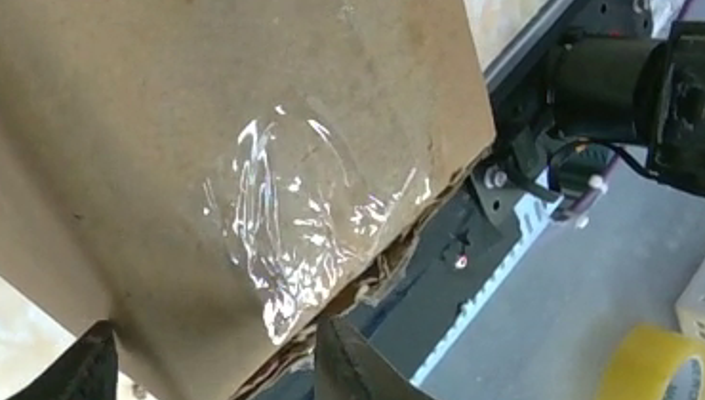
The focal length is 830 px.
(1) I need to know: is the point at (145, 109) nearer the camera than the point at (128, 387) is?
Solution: Yep.
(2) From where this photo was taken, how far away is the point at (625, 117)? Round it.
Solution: Measured from the camera, the point at (625, 117) is 49 cm away.
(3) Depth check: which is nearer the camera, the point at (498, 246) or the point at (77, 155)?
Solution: Comparing the point at (498, 246) with the point at (77, 155), the nearer to the camera is the point at (77, 155).
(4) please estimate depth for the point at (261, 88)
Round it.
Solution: The point at (261, 88) sits 14 cm from the camera.
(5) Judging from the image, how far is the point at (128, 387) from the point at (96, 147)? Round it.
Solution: The distance of the point at (128, 387) from the point at (96, 147) is about 26 cm.
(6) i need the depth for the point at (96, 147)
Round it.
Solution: From where the picture was taken, the point at (96, 147) is about 12 cm away.
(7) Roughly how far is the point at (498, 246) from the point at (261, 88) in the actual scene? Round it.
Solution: Taking depth into account, the point at (498, 246) and the point at (261, 88) are 41 cm apart.
